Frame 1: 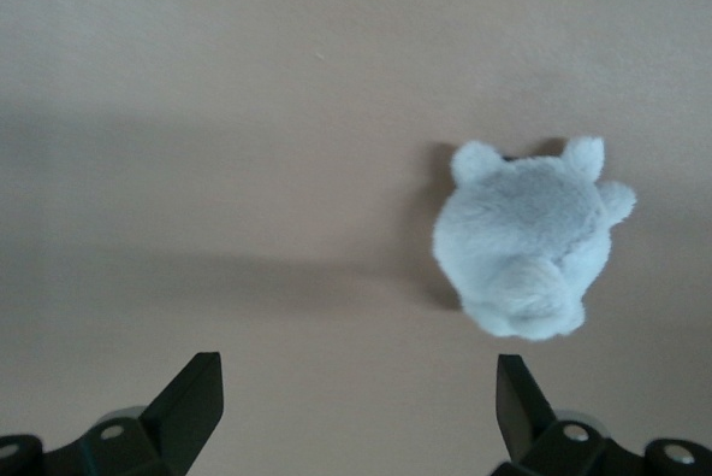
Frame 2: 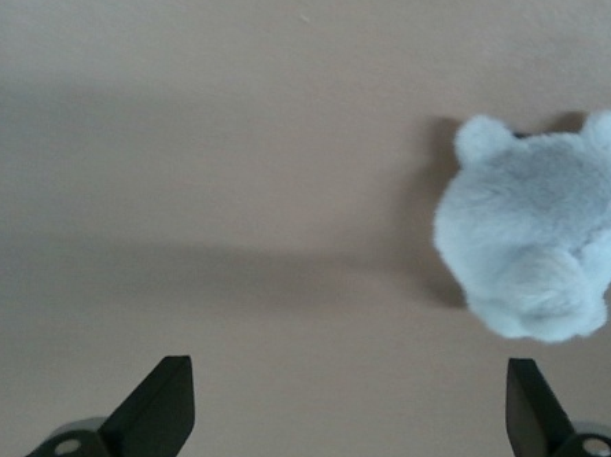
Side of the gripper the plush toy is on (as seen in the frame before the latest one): right
